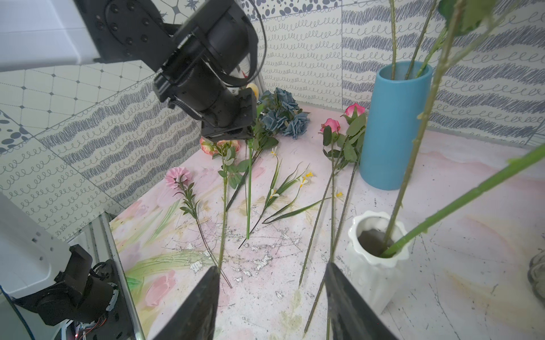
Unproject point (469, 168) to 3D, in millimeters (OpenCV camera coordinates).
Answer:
(405, 4, 384)

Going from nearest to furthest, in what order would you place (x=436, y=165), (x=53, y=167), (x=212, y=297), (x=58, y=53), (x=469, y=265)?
(x=212, y=297)
(x=58, y=53)
(x=469, y=265)
(x=436, y=165)
(x=53, y=167)

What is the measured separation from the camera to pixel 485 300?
0.841 feet

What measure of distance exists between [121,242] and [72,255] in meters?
0.178

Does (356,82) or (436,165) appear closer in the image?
(436,165)

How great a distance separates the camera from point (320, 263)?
34.2 centimetres

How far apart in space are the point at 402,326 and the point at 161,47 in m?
0.436

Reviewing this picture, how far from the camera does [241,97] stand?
317mm

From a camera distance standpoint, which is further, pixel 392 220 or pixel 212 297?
pixel 392 220

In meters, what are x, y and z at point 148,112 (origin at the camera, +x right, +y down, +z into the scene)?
(-0.383, -0.160, 0.603)

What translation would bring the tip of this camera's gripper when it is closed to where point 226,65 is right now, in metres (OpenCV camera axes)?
(-0.053, -0.164, 0.135)

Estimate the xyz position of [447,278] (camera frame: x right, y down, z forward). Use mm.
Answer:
(263, 155, 282)

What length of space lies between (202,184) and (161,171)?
0.760 feet

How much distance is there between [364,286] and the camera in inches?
7.79

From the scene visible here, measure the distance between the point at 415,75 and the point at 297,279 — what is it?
36.7 cm

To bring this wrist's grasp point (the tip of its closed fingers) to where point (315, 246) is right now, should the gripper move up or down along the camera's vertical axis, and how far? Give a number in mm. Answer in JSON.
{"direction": "down", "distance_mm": 92}

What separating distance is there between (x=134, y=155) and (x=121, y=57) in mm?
527

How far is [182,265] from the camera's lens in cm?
41.3

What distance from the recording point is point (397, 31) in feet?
1.431

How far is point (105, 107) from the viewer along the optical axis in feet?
1.729

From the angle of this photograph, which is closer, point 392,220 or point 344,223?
point 392,220

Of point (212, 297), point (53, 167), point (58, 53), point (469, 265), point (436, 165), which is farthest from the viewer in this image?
point (53, 167)

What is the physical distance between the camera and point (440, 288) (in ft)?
0.909

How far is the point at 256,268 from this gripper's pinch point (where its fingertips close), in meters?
0.302

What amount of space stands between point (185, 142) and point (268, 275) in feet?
1.822

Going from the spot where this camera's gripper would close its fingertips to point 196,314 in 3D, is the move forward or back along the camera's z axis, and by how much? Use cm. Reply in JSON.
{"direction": "back", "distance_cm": 2.9}

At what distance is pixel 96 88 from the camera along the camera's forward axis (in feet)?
1.646
